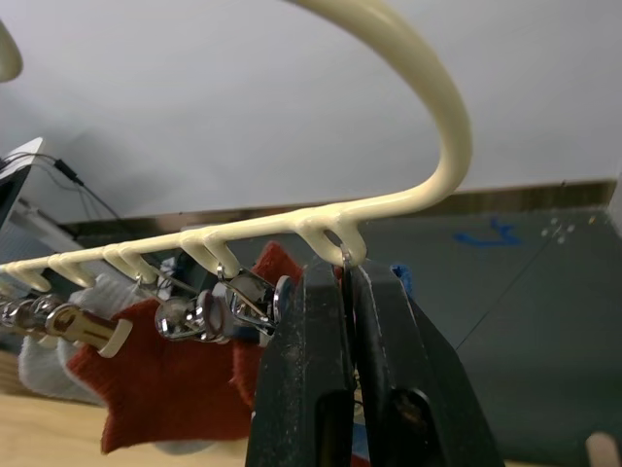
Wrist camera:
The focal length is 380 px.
**Need the closer of the surface at (220,269) and the surface at (420,44) to the camera.
A: the surface at (420,44)
B: the surface at (220,269)**
A

**At what distance from the camera does the surface at (314,333) appear?
A: 3 centimetres
B: 2 centimetres
C: 1 centimetre
D: 7 centimetres**
D

**How far into the scene is the surface at (443,175), counting from the camera?
A: 8 centimetres
B: 4 centimetres
C: 2 centimetres**
A

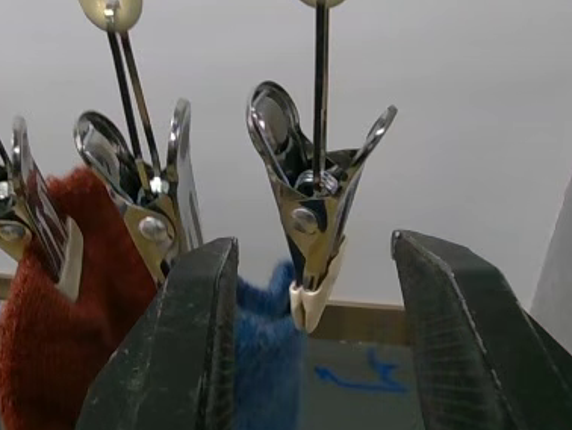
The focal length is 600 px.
**Need the closer of the surface at (85,252) and the surface at (123,380) to the camera.
A: the surface at (123,380)
B: the surface at (85,252)**
A

**At what distance from the camera does the surface at (138,358) appear?
A: 7 centimetres
B: 5 centimetres**
A

**How far into the scene is the surface at (198,370), counting from the camera?
A: 7 centimetres
B: 3 centimetres**
A

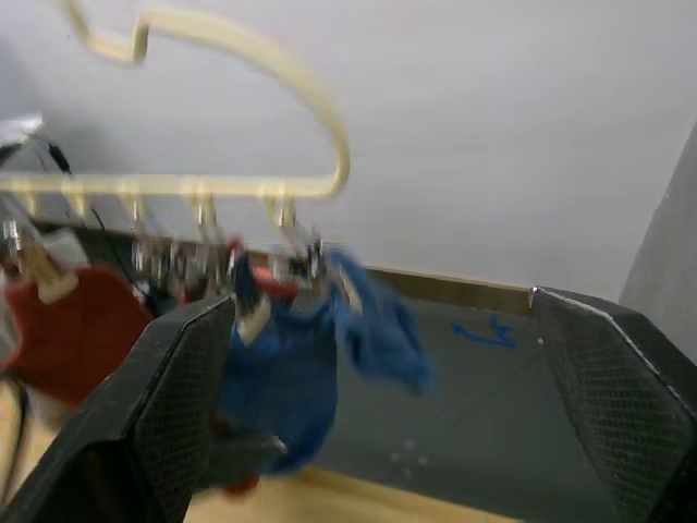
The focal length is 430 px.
**At what distance from the camera does the surface at (179,470) appear?
A: 15 centimetres
B: 7 centimetres**
B

**How far into the scene is the surface at (151,495), counting from the camera?
A: 6 centimetres
B: 3 centimetres
C: 14 centimetres
D: 1 centimetre**
A

